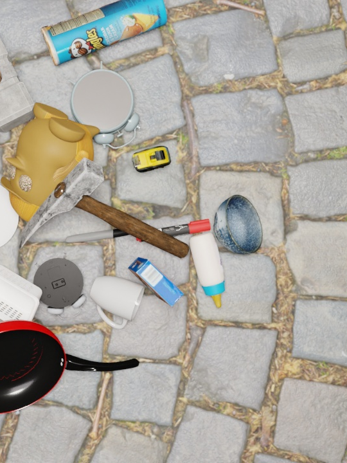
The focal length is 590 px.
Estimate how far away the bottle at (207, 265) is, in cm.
113.3
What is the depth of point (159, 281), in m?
1.061
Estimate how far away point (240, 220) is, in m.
1.093
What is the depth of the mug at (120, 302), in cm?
112.4
